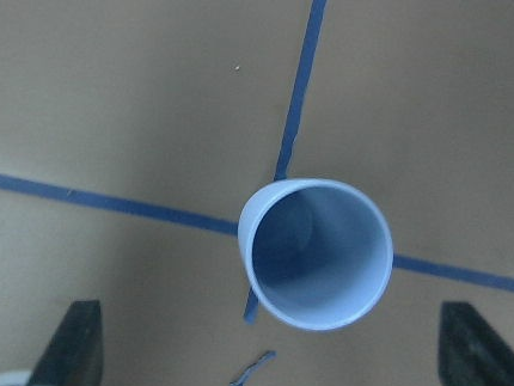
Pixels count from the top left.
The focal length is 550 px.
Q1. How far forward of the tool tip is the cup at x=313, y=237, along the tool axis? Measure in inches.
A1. 8.9 inches

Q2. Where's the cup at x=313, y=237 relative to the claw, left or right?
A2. Right

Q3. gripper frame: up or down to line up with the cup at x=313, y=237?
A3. Down

